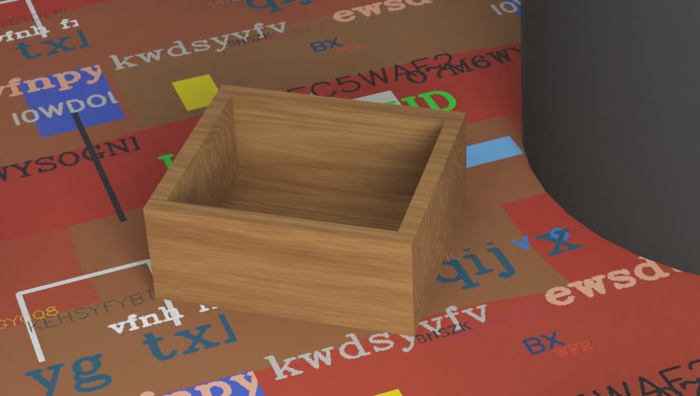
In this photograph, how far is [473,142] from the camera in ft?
2.207

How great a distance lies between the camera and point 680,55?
0.553 meters

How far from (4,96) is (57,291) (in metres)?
0.137

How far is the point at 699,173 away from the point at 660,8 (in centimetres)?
6.1

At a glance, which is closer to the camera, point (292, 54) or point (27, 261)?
point (27, 261)

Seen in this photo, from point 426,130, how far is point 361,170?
0.033 metres

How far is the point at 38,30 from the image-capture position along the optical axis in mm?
758

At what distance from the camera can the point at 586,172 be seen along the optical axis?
24.05 inches

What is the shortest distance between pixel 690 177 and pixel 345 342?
12.8 centimetres

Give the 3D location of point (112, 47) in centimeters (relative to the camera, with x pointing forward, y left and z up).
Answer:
(74.4, 10.2, 6.5)

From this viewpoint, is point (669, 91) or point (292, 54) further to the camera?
point (292, 54)

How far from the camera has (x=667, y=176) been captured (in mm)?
582

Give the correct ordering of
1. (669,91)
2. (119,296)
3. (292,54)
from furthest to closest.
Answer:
(292,54)
(119,296)
(669,91)

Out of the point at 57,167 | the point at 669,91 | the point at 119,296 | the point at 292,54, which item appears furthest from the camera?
the point at 292,54

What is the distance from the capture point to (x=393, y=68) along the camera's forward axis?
72.0 cm

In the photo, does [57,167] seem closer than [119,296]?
No

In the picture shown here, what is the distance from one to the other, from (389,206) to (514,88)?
9.8 cm

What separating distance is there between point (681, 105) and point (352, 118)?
0.124 m

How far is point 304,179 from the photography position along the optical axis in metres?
0.649

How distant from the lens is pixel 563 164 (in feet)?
2.043

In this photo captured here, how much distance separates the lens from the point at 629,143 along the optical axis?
0.586m

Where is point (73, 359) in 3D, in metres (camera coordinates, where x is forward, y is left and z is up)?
(0.577, 0.092, -0.054)

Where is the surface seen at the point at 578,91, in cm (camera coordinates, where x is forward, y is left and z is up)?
(59.6, -7.9, 3.7)
